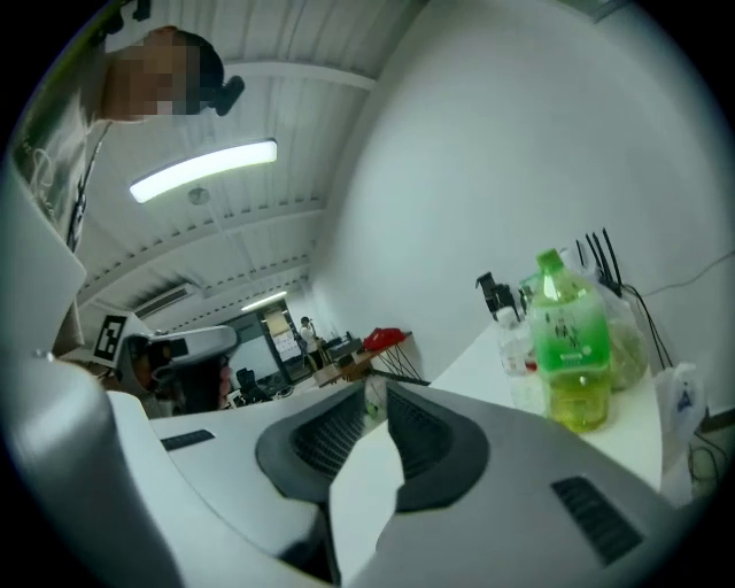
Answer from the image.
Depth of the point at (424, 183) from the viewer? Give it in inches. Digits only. 39.4
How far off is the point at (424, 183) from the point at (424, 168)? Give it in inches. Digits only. 3.9
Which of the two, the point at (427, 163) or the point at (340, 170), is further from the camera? point at (340, 170)
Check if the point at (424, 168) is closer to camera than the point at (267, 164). Yes
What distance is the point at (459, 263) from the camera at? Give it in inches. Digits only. 40.4
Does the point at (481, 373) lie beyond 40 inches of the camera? No
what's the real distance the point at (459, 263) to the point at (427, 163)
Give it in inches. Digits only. 26.8
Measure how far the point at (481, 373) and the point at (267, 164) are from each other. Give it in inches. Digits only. 92.4
